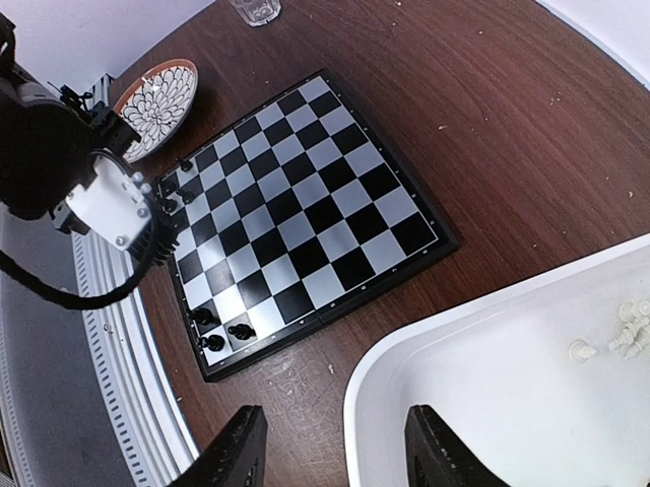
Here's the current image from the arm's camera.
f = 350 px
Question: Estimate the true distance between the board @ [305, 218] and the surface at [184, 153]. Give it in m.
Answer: About 0.233 m.

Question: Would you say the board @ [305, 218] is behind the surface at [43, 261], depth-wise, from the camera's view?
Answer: No.

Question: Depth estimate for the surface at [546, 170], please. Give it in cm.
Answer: About 30.0 cm.

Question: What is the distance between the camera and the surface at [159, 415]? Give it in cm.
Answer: About 33.5 cm.

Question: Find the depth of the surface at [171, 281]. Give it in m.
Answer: About 0.386 m.

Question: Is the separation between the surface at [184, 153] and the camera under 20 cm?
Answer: No.

